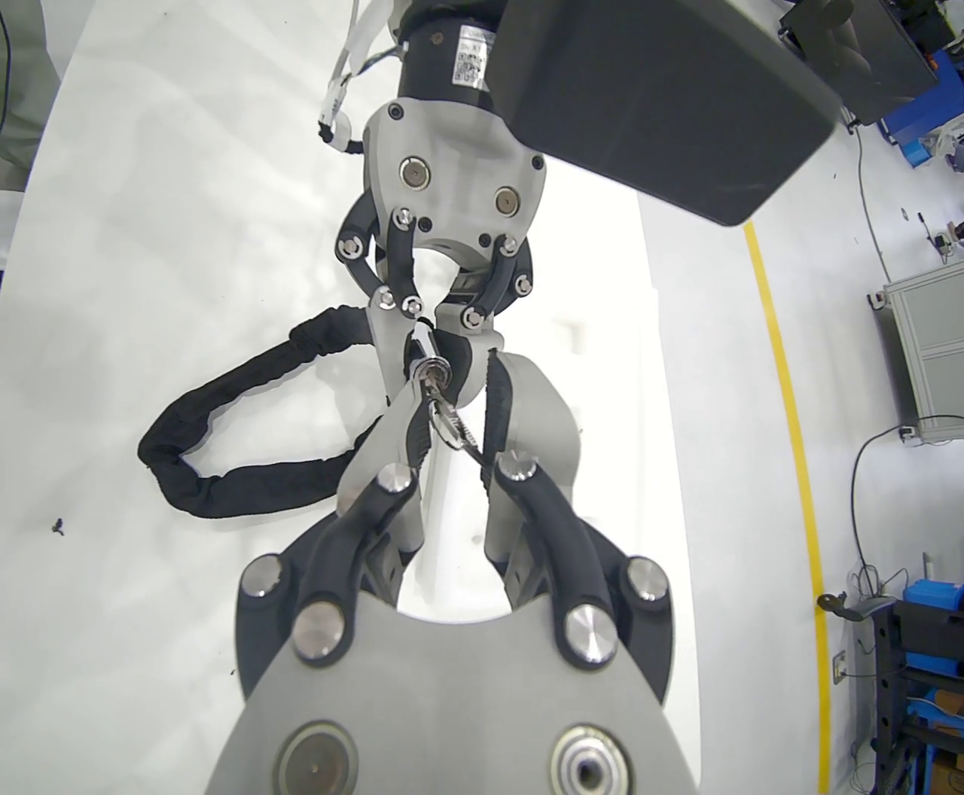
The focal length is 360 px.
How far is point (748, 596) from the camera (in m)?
1.210
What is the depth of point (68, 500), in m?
0.232
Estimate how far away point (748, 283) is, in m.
1.491
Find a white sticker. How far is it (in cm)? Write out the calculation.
Pixel: (470, 69)
Edges: (466, 86), (477, 27)
Apparent span = √((477 - 466)² + (86 - 27)²) = 60 px
Actual span ≈ 2.1 cm
Distance = focal length × actual span / apparent span = 360 × 2.1 / 60 = 12.6 cm
